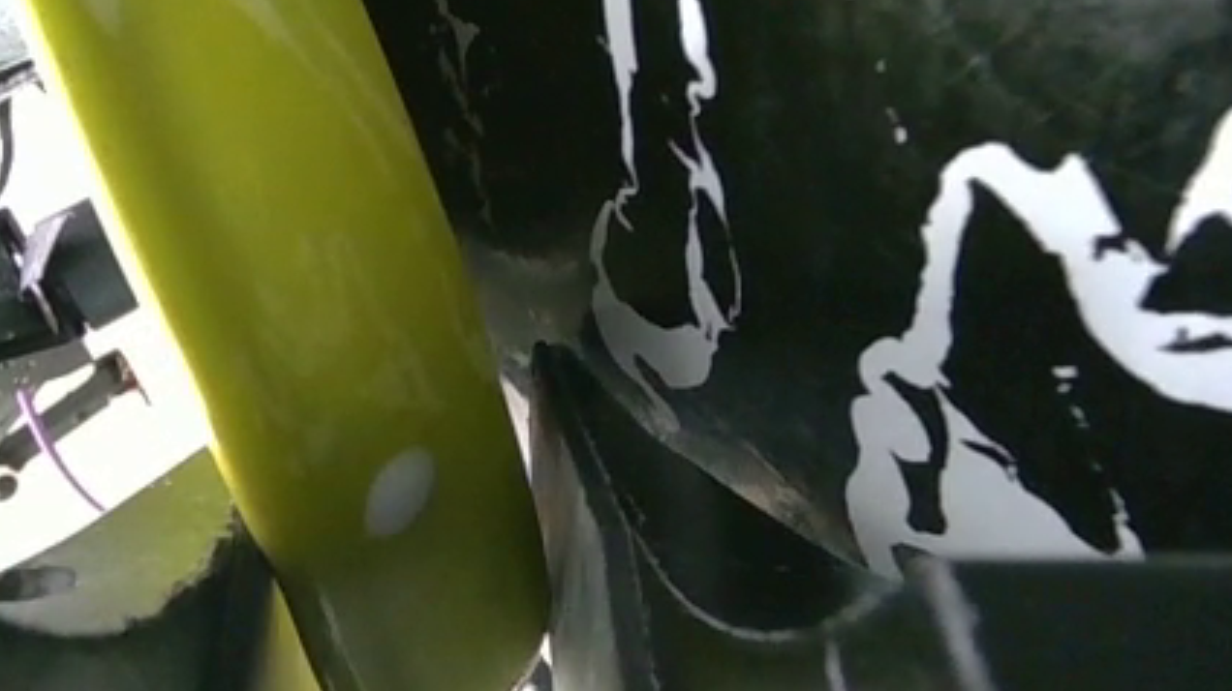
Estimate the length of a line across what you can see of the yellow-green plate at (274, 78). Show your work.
Real size ~ 2.5 cm
Edges: (93, 164), (372, 33)
Size in pixels = sqrt((372 - 93)**2 + (164 - 33)**2) = 308 px
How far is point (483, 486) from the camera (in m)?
0.104
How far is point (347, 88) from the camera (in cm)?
9.1
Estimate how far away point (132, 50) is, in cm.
8.0
